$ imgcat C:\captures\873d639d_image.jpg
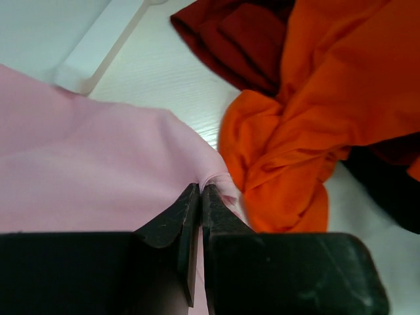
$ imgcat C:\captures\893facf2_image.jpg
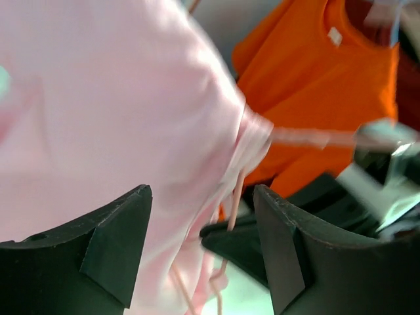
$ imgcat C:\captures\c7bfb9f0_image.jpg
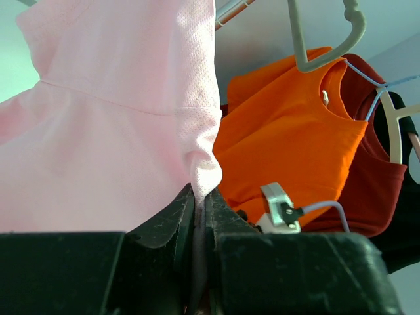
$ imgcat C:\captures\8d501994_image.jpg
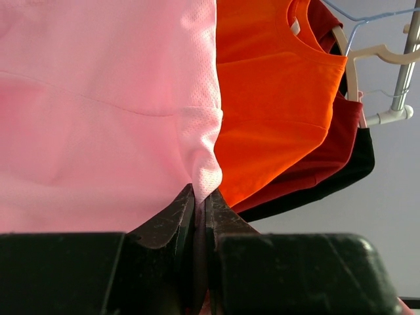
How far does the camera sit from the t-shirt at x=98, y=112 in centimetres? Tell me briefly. Close to 18.0 cm.
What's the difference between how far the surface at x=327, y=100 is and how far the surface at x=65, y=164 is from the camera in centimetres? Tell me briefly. Roughly 15.6 cm farther from the camera.
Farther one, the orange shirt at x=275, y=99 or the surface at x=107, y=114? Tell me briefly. The orange shirt at x=275, y=99, by depth.
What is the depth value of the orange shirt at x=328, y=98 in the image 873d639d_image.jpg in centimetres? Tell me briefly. Close to 28.1 cm.
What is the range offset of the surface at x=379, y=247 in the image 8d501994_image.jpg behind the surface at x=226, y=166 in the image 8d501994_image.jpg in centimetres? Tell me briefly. Estimated 28.9 cm.
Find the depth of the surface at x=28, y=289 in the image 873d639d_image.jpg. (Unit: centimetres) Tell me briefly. The depth is 3.0 cm.
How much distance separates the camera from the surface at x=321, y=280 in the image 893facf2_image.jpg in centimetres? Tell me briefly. 6.1 cm or so.
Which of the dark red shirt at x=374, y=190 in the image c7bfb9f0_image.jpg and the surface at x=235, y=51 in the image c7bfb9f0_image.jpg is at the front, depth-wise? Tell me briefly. The dark red shirt at x=374, y=190 in the image c7bfb9f0_image.jpg is closer.
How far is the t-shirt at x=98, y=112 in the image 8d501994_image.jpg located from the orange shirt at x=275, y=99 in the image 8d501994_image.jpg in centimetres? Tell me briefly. Straight line: 25.7 cm.
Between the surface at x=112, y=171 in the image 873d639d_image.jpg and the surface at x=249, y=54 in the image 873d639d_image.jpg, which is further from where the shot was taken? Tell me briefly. The surface at x=249, y=54 in the image 873d639d_image.jpg lies farther out.
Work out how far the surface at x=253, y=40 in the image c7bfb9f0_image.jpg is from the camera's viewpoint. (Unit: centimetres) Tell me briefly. Looks like 63.7 cm.
